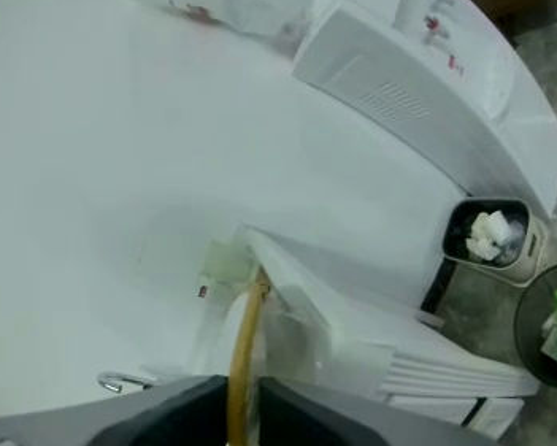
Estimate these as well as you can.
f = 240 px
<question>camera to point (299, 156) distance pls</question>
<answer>61.0 centimeters</answer>
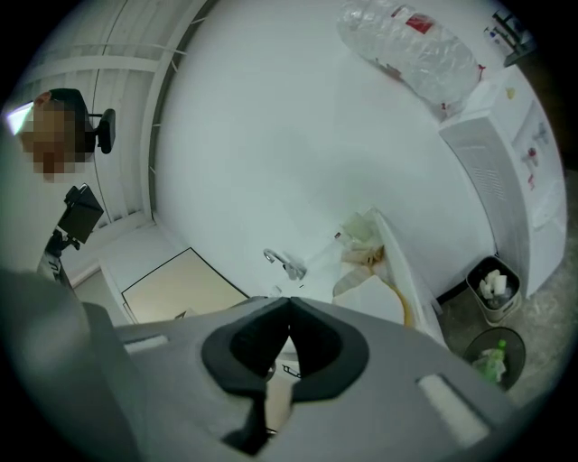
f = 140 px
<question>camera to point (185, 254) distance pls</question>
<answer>127.7 centimeters</answer>
